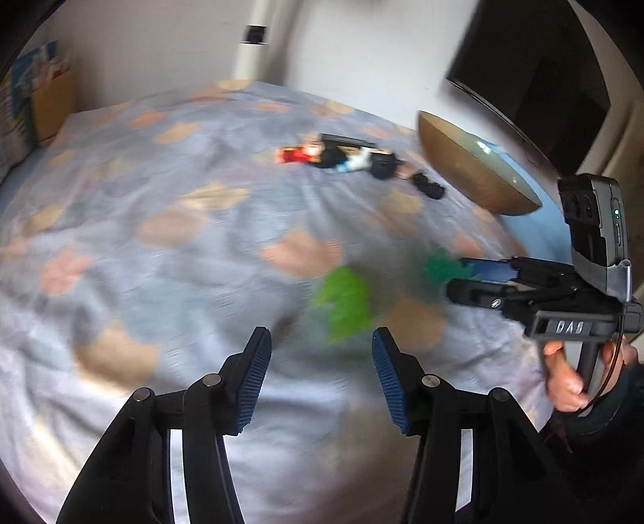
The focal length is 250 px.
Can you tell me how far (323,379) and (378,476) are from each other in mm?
66

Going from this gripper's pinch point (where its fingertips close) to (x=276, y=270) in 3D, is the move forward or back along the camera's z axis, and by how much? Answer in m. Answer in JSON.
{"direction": "forward", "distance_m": 0.030}

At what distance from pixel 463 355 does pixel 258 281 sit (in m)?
0.157

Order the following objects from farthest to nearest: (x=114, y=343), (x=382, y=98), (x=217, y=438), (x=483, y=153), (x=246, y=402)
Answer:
(x=382, y=98)
(x=483, y=153)
(x=114, y=343)
(x=246, y=402)
(x=217, y=438)

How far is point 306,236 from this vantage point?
0.186 meters

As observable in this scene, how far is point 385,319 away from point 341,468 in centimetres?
9.9

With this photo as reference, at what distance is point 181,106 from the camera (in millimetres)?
259

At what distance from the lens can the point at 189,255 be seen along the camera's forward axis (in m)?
0.148

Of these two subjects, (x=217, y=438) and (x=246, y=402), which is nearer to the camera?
(x=217, y=438)

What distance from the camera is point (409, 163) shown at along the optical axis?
0.311 m

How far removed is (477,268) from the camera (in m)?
0.192

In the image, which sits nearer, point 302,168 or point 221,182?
point 221,182

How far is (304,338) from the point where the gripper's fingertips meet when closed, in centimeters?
1.1

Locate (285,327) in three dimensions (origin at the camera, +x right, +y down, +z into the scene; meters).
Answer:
(-0.019, 0.033, 0.137)

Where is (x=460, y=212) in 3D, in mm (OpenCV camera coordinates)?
(191, -76, 289)

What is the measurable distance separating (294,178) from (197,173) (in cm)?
9.4

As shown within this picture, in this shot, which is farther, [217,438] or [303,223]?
[303,223]

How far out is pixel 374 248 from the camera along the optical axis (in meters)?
0.198

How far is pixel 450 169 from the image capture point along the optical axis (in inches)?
11.44

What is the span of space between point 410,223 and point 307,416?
0.200 metres

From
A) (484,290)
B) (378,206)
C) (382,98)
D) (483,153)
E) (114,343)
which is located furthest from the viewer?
(382,98)

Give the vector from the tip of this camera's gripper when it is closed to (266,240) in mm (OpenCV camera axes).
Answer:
(-37, -55, 42)

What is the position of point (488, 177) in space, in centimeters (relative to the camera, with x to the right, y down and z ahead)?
(21.5, -11.6, 24.6)

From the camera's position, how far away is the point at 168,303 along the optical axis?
0.409ft

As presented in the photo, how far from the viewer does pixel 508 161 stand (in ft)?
1.614

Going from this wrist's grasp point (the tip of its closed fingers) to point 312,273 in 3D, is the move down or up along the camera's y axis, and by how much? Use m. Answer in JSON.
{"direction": "up", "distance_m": 0.032}

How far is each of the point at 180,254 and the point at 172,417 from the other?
0.113 meters
